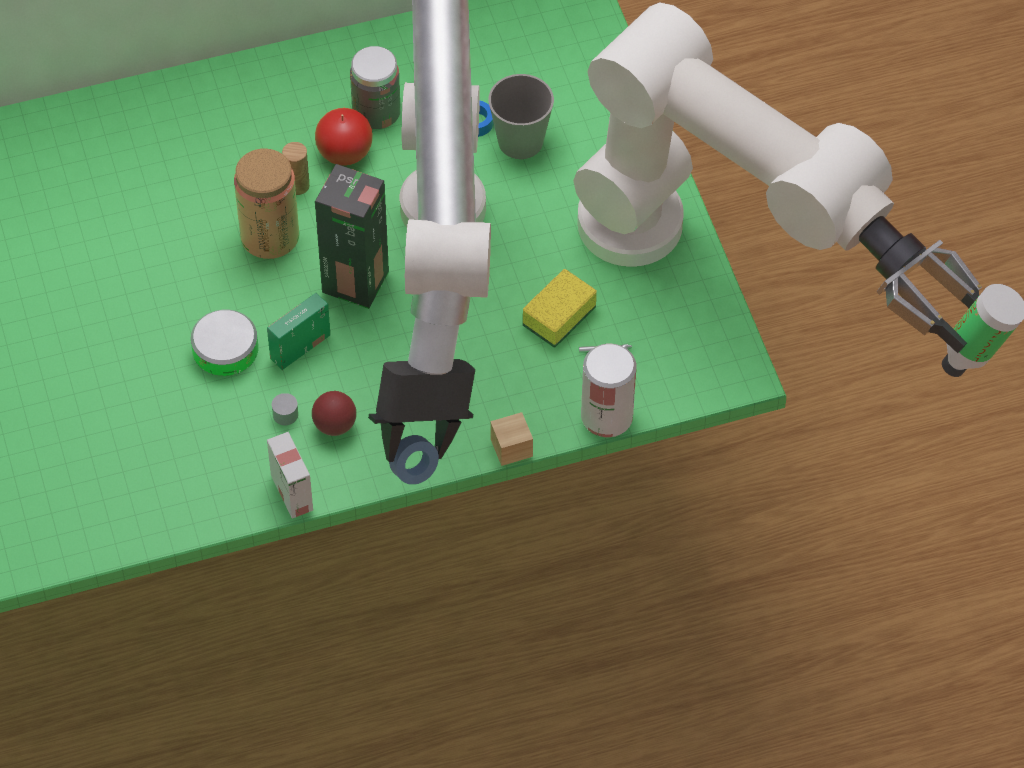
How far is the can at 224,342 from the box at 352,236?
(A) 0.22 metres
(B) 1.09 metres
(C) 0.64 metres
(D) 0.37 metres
(A) 0.22 metres
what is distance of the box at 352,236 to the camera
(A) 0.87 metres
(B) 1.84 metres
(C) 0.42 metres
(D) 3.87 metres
(D) 3.87 metres
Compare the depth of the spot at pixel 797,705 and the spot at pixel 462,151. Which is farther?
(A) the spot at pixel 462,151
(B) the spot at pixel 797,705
(B) the spot at pixel 797,705
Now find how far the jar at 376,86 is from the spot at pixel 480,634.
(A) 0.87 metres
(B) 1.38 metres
(A) 0.87 metres
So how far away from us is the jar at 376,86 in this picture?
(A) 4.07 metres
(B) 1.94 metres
(A) 4.07 metres
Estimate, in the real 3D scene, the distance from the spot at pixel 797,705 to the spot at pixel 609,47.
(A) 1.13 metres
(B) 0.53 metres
(A) 1.13 metres
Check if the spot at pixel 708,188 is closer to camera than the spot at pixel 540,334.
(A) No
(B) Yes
(A) No
